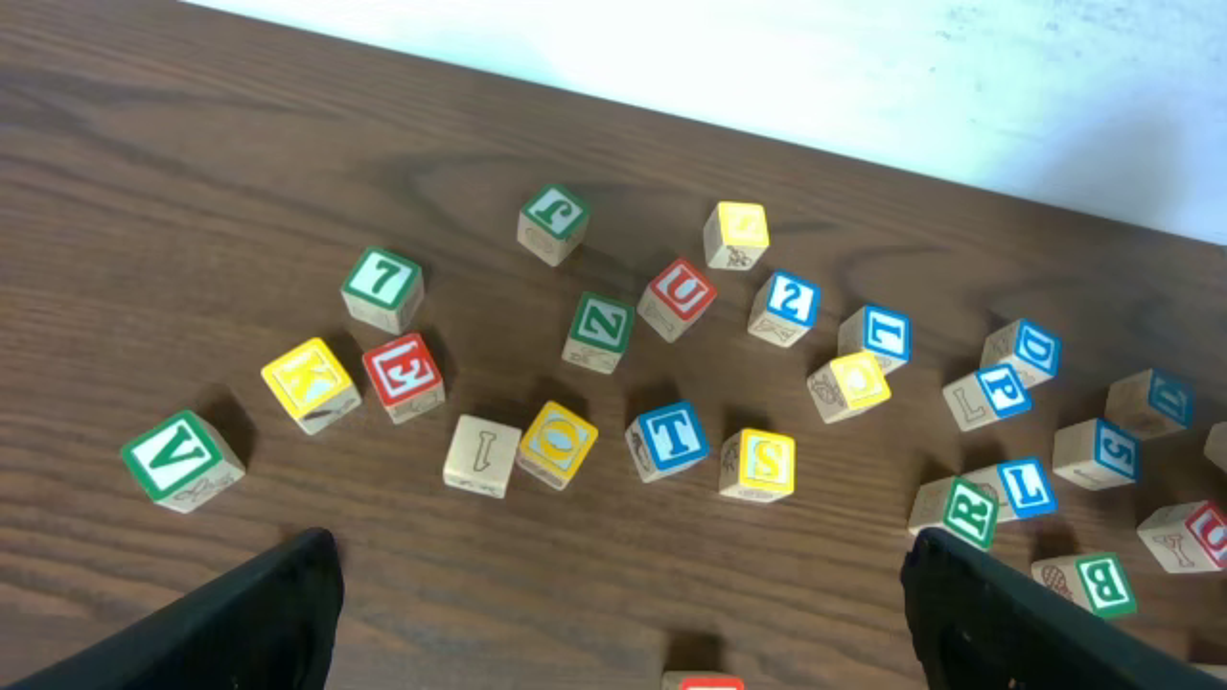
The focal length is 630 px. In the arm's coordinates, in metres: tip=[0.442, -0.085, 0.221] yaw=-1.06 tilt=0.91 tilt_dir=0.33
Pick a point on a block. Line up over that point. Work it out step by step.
Block: pixel (185, 466)
Where the gripper would land: (505, 612)
Offset right in the image ~ -0.141 m
Offset up in the image ~ 0.054 m
Image right, in the arm's axes = (cos(yaw), sin(yaw)) = (cos(-1.06), sin(-1.06)) = (0.489, -0.872)
Image up, in the arm's axes = (-sin(yaw), cos(yaw)) = (0.872, 0.489)
Move = offset right * image right + offset up * image up = -0.141 * (0.489, -0.872) + 0.054 * (0.872, 0.489) = (-0.022, 0.149) m
Target = tip + move = (0.442, -0.085) + (-0.022, 0.149) = (0.420, 0.064) m
Distance to move = sqrt((-0.022)**2 + 0.149**2) = 0.151 m
Lined up before the move (within 0.02 m)? 0.151 >= 0.02, so no
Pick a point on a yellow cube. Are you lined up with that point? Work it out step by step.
Yellow cube: pixel (556, 443)
Where the gripper would land: (505, 612)
Offset right in the image ~ 0.016 m
Offset up in the image ~ 0.074 m
Image right, in the arm's axes = (cos(yaw), sin(yaw)) = (cos(-1.06), sin(-1.06)) = (0.489, -0.872)
Image up, in the arm's axes = (-sin(yaw), cos(yaw)) = (0.872, 0.489)
Move = offset right * image right + offset up * image up = 0.016 * (0.489, -0.872) + 0.074 * (0.872, 0.489) = (0.072, 0.022) m
Target = tip + move = (0.442, -0.085) + (0.072, 0.022) = (0.514, -0.063) m
Distance to move = sqrt(0.072**2 + 0.022**2) = 0.075 m
Lined up (within 0.02 m)? 0.075 >= 0.02, so no
